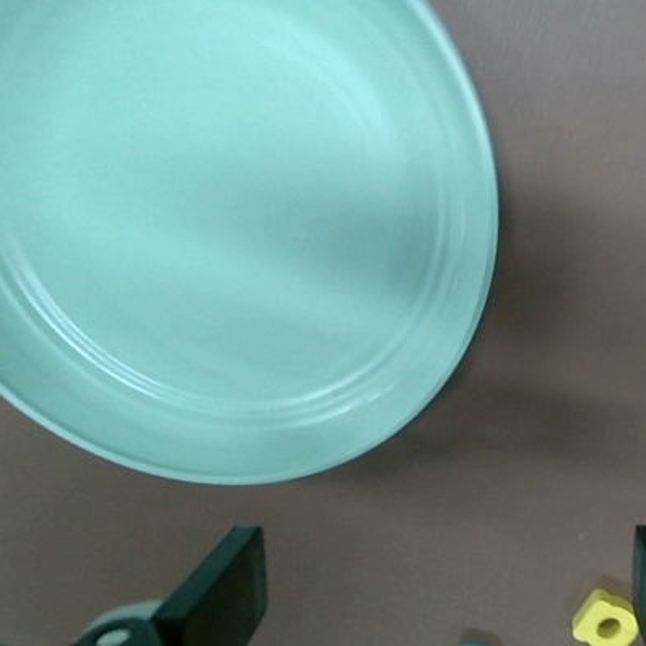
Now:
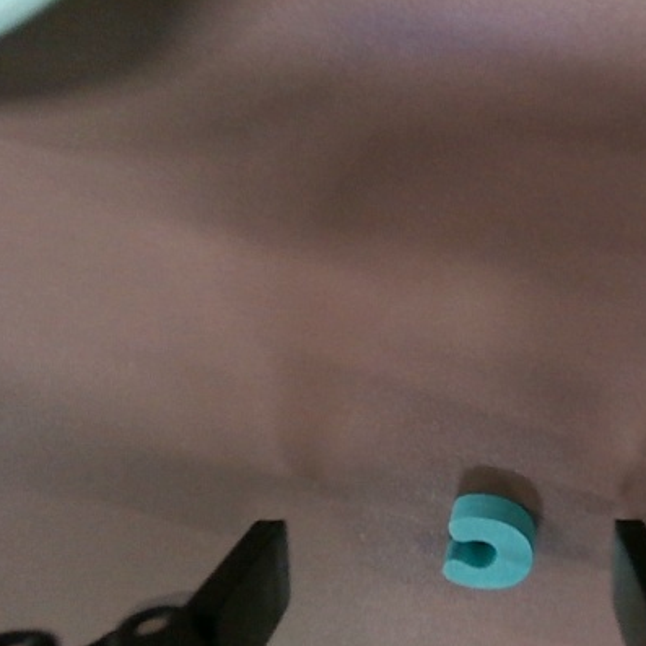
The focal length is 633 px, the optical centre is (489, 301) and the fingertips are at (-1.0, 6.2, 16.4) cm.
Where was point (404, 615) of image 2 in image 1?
out of view
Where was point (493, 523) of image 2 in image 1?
out of view
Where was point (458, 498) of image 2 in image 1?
out of view
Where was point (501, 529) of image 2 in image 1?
out of view
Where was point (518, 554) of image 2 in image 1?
out of view
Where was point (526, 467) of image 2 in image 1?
[497, 630]
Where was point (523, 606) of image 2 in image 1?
out of view
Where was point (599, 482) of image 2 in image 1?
[534, 638]
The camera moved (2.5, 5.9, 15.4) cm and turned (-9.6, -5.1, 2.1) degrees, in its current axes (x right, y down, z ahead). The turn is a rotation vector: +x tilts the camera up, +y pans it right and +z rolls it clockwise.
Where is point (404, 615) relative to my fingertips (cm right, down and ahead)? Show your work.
Same point in image 1: out of view, so can't triangulate
Depth by eye ≈ 17.3 cm
Right of the camera = (x - centre x) * depth / focal length = (404 - 489) * 17.3 / 633 = -2.3 cm
Down from the camera = (y - centre y) * depth / focal length = (615 - 301) * 17.3 / 633 = 8.6 cm
Offset = (right, down, depth) - fingertips = (-2.3, 8.6, 17.3) - (-1.0, 6.2, 16.4) = (-1.3, 2.4, 0.9) cm
Between the fingers? no
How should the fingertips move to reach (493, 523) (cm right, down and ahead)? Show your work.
Same point in image 1: out of view, so can't triangulate
Depth by eye ≈ 14.5 cm
Right of the camera = (x - centre x) * depth / focal length = (493 - 489) * 14.5 / 633 = 0.1 cm
Down from the camera = (y - centre y) * depth / focal length = (523 - 301) * 14.5 / 633 = 5.1 cm
Offset = (right, down, depth) - fingertips = (0.1, 5.1, 14.5) - (-1.0, 6.2, 16.4) = (1.1, -1.1, -1.9) cm
Between the fingers? maybe
